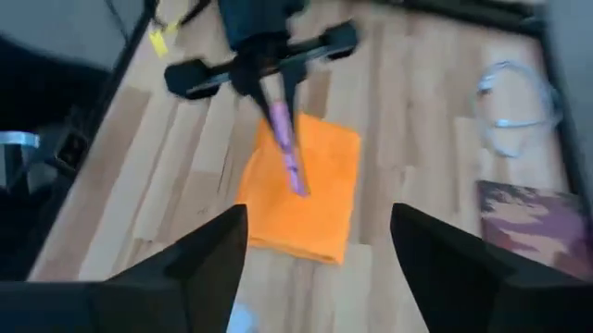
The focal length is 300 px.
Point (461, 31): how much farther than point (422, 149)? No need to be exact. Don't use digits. one hundred fifteen millimetres
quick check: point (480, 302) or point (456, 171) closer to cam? point (480, 302)
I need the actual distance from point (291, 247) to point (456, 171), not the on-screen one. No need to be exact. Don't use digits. two hundred ninety-eight millimetres
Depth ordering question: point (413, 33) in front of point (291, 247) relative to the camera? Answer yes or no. no
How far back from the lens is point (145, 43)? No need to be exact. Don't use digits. five hundred three millimetres
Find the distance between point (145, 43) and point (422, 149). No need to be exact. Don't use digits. four hundred ninety-four millimetres
